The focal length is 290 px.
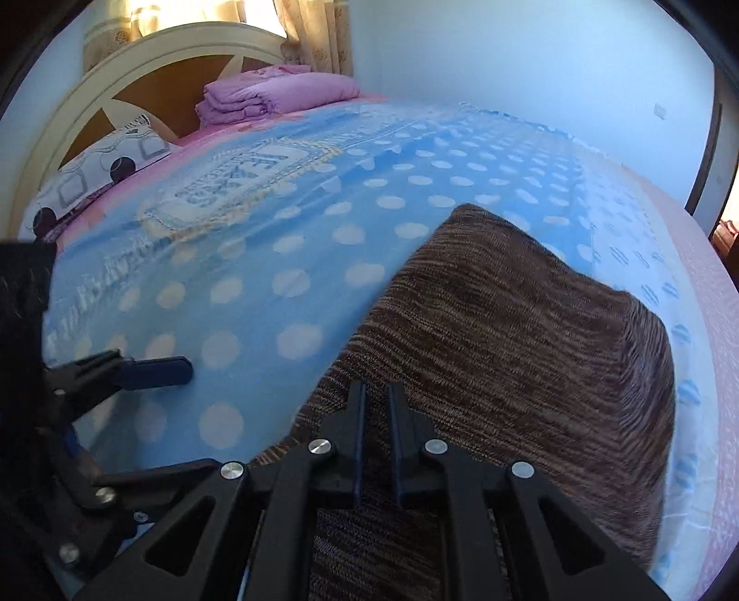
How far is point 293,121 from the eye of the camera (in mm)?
600

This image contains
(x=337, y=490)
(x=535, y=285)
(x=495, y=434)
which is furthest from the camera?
(x=535, y=285)

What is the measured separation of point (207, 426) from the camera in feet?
0.451

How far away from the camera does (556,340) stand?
0.135 meters

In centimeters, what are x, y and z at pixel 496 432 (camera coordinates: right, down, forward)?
(5.4, 5.0, 10.8)

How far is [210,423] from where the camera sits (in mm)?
139

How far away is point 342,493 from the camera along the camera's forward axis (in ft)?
0.212

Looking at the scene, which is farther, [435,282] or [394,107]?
[394,107]

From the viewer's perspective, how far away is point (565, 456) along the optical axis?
9.8 cm

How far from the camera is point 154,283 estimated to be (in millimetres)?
214

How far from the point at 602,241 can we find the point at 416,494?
1.103 ft

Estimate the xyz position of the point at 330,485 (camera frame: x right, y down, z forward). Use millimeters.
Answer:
(-11, 45, 66)

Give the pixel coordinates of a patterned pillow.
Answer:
(101, 167)

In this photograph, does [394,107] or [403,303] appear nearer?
[403,303]

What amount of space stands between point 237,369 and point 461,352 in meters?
0.133

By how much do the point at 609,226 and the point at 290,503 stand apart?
0.433 metres

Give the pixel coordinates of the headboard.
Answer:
(153, 60)

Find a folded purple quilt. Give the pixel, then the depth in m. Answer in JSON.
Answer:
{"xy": [276, 96], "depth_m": 0.677}

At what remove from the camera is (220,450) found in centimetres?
12.9

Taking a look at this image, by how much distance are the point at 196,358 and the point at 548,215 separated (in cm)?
36.9
